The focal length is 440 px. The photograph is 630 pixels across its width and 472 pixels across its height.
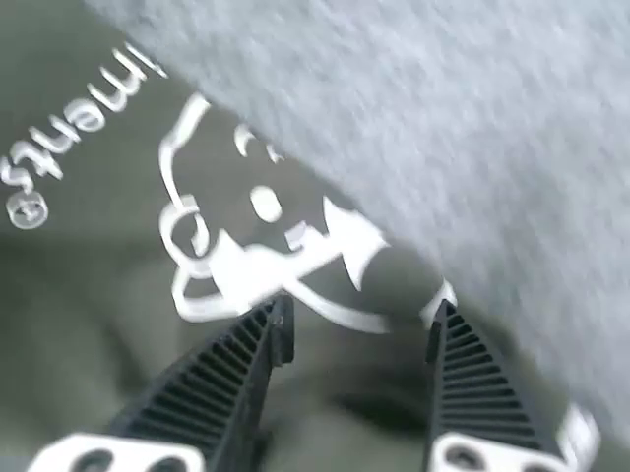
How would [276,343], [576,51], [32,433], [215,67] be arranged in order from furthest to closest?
1. [576,51]
2. [215,67]
3. [32,433]
4. [276,343]

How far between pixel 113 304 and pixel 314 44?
0.137 metres

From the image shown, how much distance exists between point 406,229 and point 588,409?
11.6 centimetres

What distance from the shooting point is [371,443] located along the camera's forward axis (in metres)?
0.170

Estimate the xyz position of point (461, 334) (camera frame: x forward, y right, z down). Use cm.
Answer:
(11.4, 3.5, 2.5)

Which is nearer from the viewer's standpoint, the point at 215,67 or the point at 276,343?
the point at 276,343

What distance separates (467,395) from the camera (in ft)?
0.299

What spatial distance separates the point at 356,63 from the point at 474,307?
12.1 centimetres

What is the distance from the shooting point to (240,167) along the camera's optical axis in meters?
0.181

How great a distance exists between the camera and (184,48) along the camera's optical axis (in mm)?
191

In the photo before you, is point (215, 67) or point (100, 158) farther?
point (215, 67)

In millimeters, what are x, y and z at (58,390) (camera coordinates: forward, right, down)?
(159, -95, 55)

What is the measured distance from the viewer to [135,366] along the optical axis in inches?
6.55

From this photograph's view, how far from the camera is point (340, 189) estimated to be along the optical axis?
0.193 m

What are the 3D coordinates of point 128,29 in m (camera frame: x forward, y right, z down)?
(0.189, -0.083, -0.088)

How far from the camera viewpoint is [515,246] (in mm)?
202

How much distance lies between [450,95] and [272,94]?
0.082 metres

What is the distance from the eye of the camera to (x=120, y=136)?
171 mm

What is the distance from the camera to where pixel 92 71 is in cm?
17.8

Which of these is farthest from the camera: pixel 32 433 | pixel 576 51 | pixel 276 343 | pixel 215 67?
pixel 576 51

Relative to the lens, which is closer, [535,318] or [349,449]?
[349,449]

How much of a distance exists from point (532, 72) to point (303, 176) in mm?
123

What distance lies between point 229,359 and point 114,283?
8.3cm
